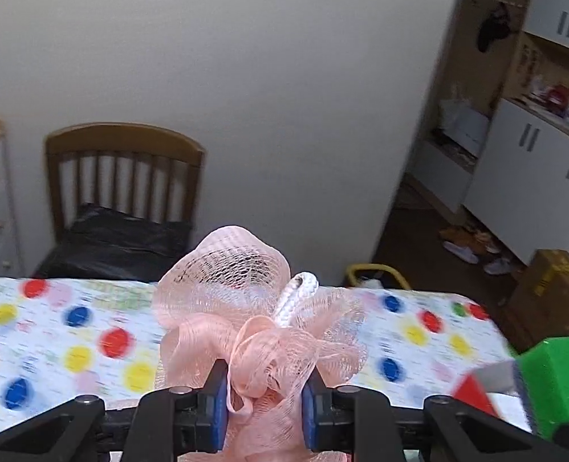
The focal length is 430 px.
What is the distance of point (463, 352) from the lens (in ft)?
2.075

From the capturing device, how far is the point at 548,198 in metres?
2.035

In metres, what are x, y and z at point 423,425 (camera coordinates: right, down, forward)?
(0.033, 0.044, 0.088)

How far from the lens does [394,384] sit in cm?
54.8

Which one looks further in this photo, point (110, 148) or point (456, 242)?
point (456, 242)

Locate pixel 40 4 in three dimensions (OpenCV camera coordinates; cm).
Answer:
(-59.2, -58.4, 82.9)

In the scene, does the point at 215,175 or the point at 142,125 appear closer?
the point at 142,125

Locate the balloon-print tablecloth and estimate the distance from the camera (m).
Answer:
[40, 344], 0.468 m

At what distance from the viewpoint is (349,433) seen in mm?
93

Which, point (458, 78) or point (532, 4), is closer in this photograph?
point (532, 4)

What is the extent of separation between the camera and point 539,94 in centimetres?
229.3

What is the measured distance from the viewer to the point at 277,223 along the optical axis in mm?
1429

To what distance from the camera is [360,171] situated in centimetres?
141.0

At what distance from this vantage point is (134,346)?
0.510 m

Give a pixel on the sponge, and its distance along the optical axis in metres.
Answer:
(564,390), 0.180 metres

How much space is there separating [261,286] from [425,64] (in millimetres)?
1307

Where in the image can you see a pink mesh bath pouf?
(262, 310)

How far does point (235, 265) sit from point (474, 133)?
294.2 centimetres

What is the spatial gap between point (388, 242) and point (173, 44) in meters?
1.732

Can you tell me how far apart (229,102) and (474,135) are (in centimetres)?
215.5
